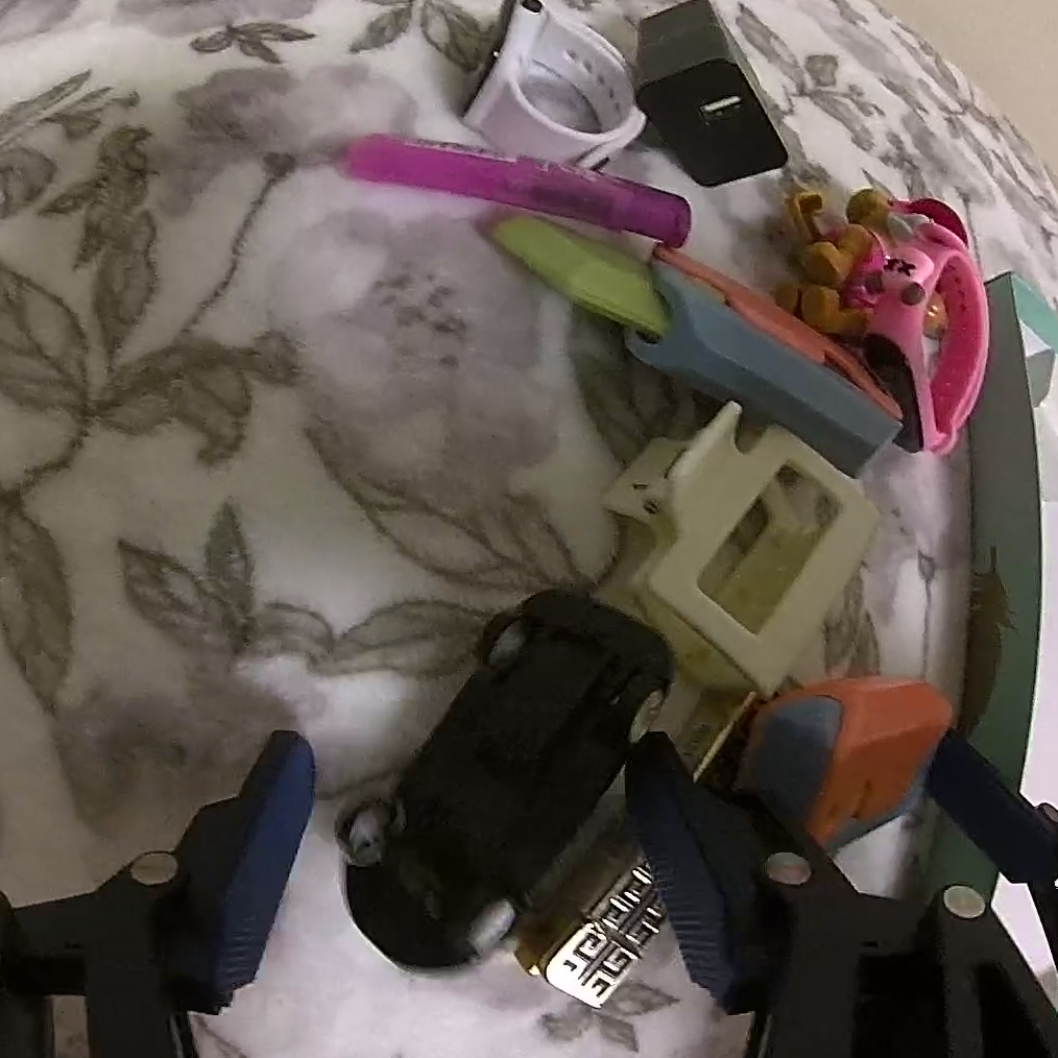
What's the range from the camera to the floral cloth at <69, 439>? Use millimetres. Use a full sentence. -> The estimated depth of the floral cloth at <69, 439> from the camera is 117 millimetres.
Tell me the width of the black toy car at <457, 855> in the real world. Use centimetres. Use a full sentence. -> The black toy car at <457, 855> has a width of 3.2 centimetres.
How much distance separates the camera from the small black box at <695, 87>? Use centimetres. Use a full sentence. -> Seen from the camera, the small black box at <695, 87> lies at a depth of 12.1 centimetres.
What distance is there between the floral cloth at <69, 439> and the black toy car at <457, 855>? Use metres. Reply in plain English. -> Straight-line distance, the floral cloth at <69, 439> to the black toy car at <457, 855>: 0.115 metres.
